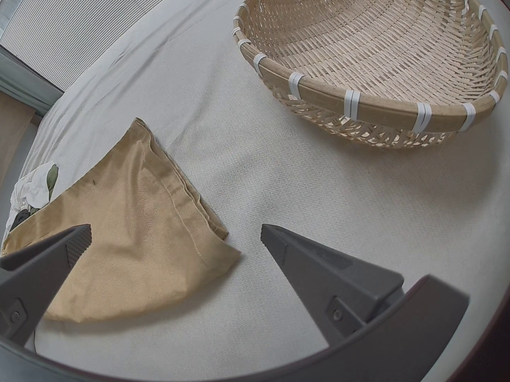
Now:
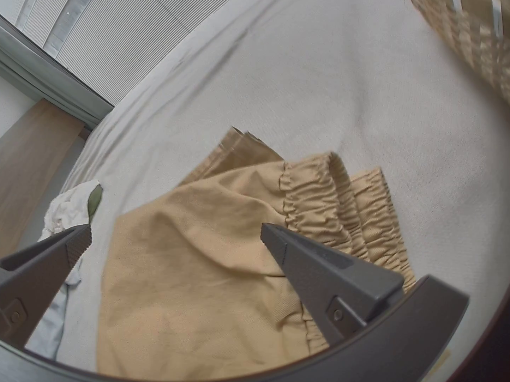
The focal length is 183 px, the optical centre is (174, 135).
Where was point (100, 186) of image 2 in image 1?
[55, 165]
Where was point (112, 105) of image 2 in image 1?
[62, 91]
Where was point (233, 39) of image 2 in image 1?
[158, 43]
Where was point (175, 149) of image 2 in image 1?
[108, 133]
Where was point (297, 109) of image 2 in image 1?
[172, 108]
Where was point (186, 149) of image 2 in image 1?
[114, 133]
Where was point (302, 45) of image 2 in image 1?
[192, 60]
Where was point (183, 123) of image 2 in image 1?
[114, 113]
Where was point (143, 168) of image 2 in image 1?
[87, 147]
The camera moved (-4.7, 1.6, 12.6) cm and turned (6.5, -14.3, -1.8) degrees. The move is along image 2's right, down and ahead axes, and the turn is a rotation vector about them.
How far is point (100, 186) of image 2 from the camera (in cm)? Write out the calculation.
In image 1: (55, 165)
Lens distortion: too large to triangulate
Depth by eye ≈ 44.6 cm
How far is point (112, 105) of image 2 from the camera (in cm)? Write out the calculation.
In image 1: (62, 91)
Lens distortion: too large to triangulate
Depth by eye ≈ 130.0 cm
